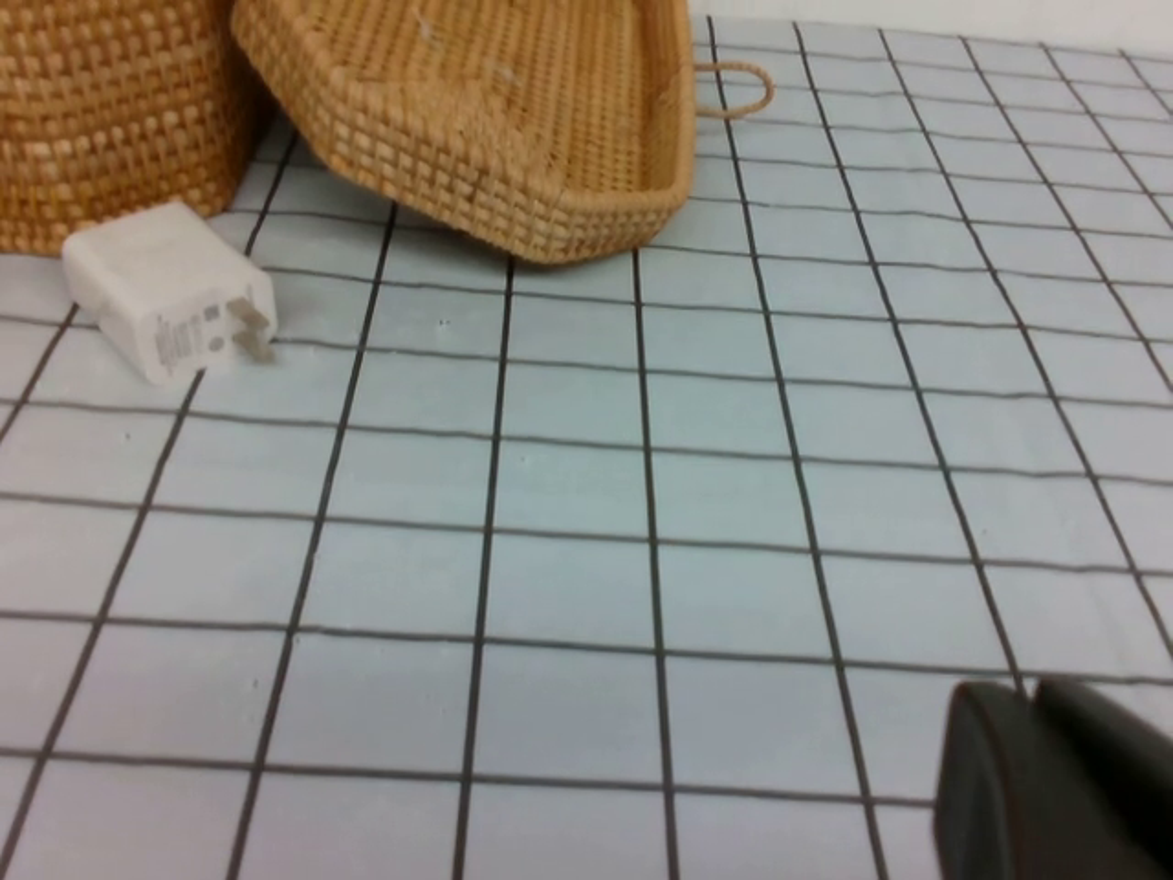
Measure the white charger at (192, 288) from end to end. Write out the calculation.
Physical size ≈ 5.4 cm
Endpoints: (96, 317), (258, 270)
Size in the image = √((258 - 96)² + (317 - 270)²) = 169 px
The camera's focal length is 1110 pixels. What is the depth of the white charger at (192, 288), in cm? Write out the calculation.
Depth = focal length · physical size / size in the image = 1110 · 5.4 / 169 = 35.5 cm
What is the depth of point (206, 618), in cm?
29.0
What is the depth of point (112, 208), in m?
0.395
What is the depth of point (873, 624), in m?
0.311
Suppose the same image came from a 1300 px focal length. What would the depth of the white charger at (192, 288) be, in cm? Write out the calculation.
Depth = focal length · physical size / size in the image = 1300 · 5.4 / 169 = 41.5 cm
